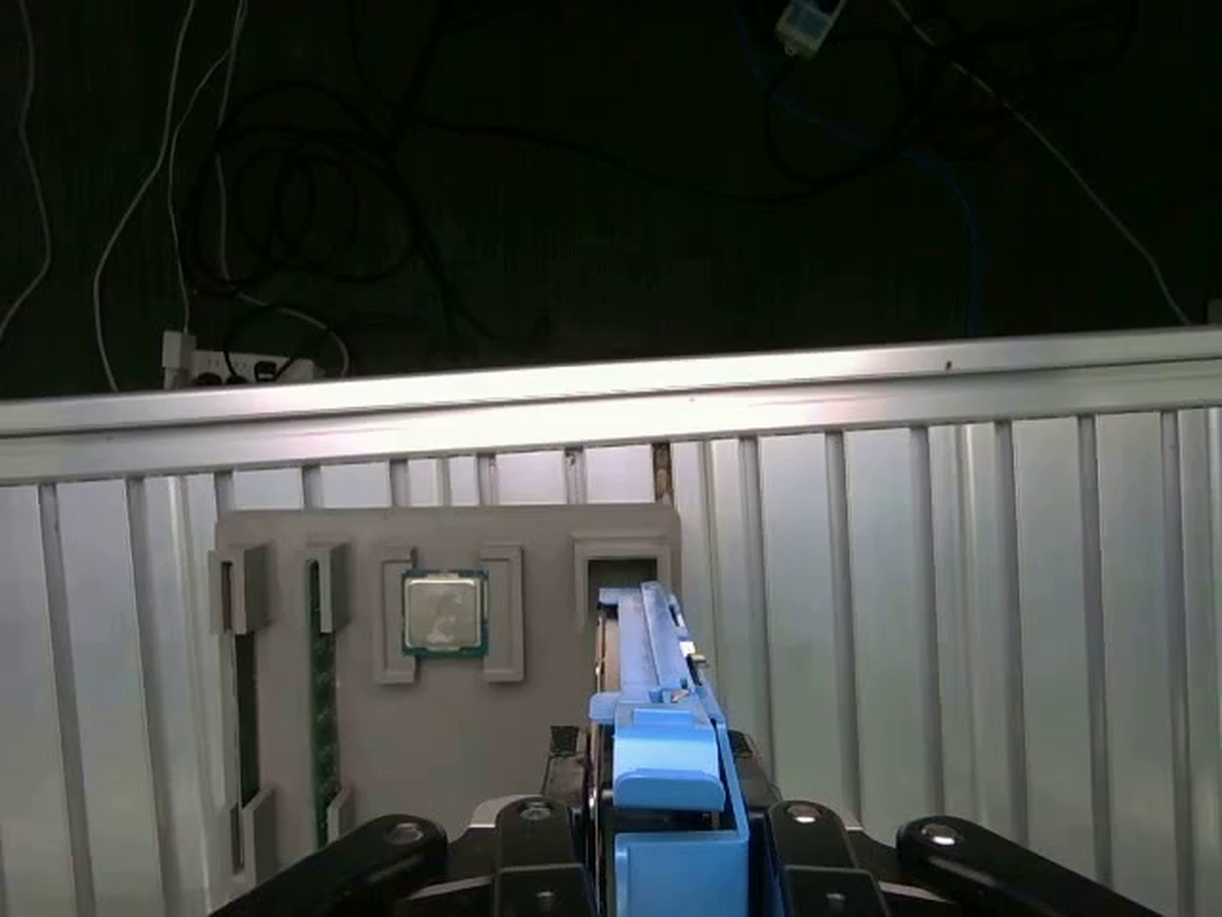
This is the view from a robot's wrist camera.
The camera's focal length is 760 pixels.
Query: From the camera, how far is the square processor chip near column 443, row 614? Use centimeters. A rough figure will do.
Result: 32
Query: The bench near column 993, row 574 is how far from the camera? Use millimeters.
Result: 351
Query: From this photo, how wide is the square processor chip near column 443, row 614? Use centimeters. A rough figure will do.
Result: 4
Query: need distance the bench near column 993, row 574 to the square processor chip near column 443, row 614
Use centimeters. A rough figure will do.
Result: 25
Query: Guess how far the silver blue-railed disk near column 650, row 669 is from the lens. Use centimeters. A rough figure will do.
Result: 17
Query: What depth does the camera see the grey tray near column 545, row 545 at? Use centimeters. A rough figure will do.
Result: 34
